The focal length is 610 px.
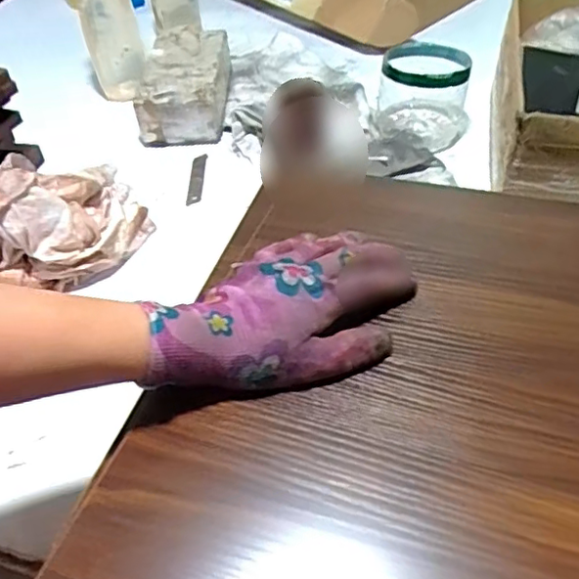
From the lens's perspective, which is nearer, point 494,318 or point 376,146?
point 494,318

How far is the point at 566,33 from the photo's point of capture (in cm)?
71.0

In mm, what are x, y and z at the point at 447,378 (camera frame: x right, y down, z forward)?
(96, 55, 372)

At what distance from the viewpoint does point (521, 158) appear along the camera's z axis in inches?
23.04

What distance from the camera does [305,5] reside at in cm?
104.6

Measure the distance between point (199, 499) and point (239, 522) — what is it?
1.01 inches

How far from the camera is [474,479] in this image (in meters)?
0.325

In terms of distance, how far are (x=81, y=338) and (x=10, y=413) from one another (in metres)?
0.215

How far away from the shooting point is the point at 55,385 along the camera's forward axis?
12.78 inches

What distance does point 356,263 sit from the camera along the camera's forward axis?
0.410 meters

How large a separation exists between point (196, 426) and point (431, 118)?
0.560m

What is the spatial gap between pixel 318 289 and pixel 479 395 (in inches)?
4.56

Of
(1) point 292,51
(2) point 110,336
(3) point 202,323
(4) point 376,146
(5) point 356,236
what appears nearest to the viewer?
(2) point 110,336

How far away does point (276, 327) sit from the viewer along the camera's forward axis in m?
0.358

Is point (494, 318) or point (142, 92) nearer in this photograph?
point (494, 318)

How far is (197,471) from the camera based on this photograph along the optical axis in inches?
13.29

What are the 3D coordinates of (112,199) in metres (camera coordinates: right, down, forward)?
(-0.196, -0.100, 0.676)

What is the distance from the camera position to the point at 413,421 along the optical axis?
35.0 centimetres

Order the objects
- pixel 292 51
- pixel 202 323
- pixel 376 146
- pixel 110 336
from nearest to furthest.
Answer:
pixel 110 336
pixel 202 323
pixel 376 146
pixel 292 51

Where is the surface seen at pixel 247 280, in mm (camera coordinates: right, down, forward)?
(-27, -6, 395)

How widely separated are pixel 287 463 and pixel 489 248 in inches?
9.03

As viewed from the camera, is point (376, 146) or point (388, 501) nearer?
point (388, 501)
